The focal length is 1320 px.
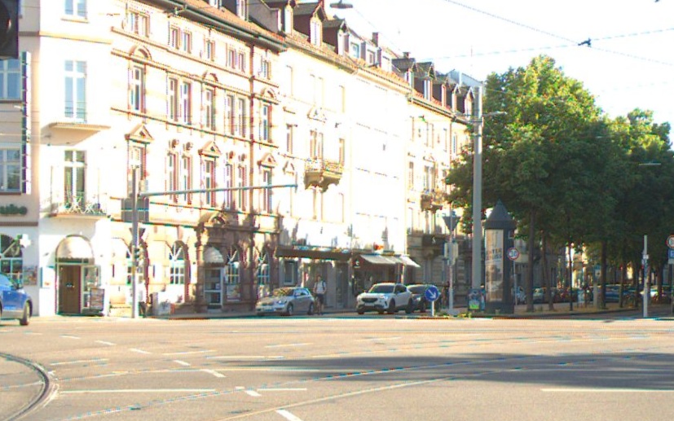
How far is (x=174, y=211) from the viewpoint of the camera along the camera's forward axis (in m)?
66.6

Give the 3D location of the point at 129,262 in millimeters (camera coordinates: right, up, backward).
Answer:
(-9554, -2342, -62608)

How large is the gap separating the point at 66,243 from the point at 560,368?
42343 mm

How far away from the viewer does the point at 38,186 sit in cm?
5913

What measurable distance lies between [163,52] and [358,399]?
51.9 metres

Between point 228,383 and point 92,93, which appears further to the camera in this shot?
point 92,93

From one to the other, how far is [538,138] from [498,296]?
861cm

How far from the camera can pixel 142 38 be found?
63549 mm

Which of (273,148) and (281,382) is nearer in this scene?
(281,382)

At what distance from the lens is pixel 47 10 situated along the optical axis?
5941cm

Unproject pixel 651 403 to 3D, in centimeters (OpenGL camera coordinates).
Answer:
(361, -211, -1480)

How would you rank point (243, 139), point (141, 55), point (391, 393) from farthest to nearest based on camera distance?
1. point (243, 139)
2. point (141, 55)
3. point (391, 393)

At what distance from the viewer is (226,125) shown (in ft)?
237

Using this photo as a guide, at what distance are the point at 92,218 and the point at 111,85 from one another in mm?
5791

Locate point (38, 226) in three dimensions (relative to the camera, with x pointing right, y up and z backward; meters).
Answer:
(-12.87, -0.73, -59.06)

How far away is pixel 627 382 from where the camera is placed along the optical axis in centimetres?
1764

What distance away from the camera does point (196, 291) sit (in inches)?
2694

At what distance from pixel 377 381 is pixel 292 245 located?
61.6 metres

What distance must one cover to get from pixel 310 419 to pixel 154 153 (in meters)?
52.2

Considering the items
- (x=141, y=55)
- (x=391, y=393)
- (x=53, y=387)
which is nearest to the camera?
(x=391, y=393)

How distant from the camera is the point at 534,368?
19901mm

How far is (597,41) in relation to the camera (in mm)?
23450

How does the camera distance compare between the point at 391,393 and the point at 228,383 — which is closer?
the point at 391,393
